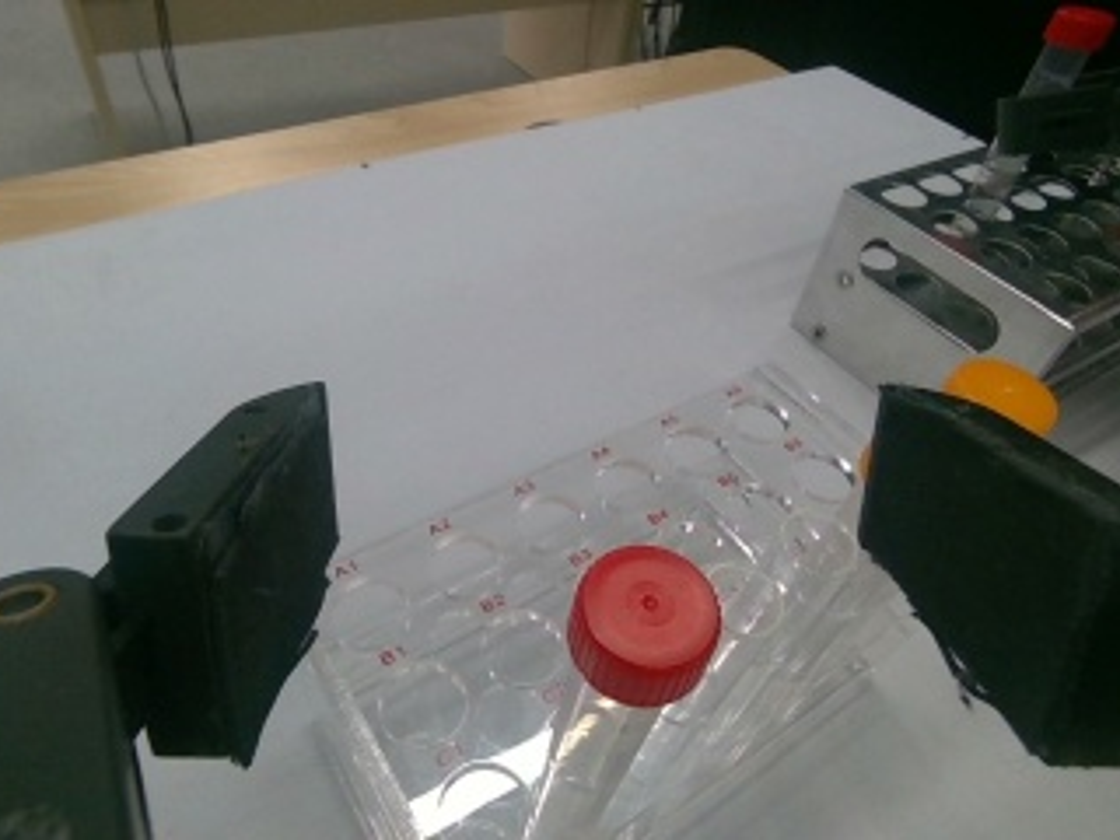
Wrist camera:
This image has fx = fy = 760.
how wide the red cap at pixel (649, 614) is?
2.0 cm
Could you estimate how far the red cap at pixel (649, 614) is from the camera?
10.4 cm
